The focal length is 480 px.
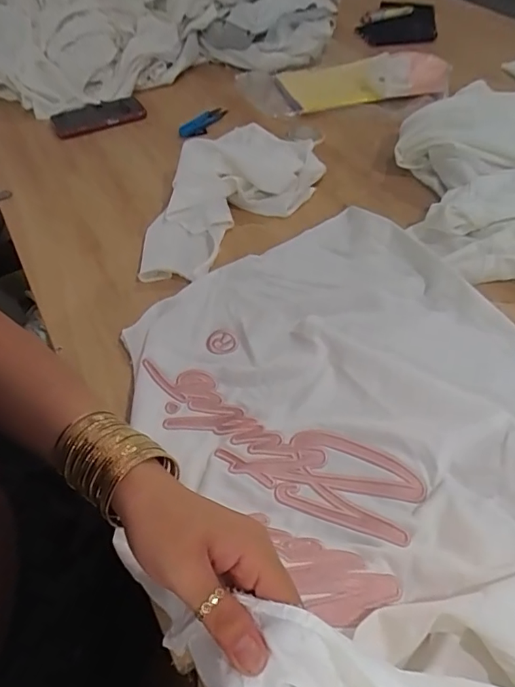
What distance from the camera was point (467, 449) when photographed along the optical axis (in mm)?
438

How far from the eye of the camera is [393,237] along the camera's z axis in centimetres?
61.7

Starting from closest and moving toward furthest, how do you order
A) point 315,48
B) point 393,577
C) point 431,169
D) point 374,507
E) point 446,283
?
point 393,577 < point 374,507 < point 446,283 < point 431,169 < point 315,48

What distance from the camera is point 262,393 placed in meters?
0.50

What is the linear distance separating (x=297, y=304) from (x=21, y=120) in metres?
0.71

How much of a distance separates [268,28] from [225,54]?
0.411ft

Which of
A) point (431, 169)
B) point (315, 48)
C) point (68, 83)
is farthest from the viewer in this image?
point (315, 48)

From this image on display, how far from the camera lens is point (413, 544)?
0.40 meters

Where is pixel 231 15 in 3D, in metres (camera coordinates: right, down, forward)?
(-0.055, -0.690, 1.022)

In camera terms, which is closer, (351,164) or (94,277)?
(94,277)

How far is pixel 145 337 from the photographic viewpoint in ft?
1.79

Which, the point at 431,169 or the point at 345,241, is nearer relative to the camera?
the point at 345,241

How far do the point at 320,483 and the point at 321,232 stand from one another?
1.197 ft

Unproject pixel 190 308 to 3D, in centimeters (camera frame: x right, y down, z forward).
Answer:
(-8.0, -4.2, 57.7)

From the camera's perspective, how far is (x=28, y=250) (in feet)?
2.20

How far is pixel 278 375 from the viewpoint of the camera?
0.51 m

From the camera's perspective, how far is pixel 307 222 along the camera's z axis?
70.0cm

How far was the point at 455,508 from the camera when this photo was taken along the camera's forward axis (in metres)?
0.42

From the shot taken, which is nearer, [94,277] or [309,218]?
[94,277]

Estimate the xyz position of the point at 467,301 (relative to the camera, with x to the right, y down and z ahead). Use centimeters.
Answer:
(24.4, -4.9, 56.5)

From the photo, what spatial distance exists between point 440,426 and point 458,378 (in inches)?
2.54

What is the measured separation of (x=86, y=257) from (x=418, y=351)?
448mm

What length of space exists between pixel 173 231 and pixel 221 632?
53.3 cm
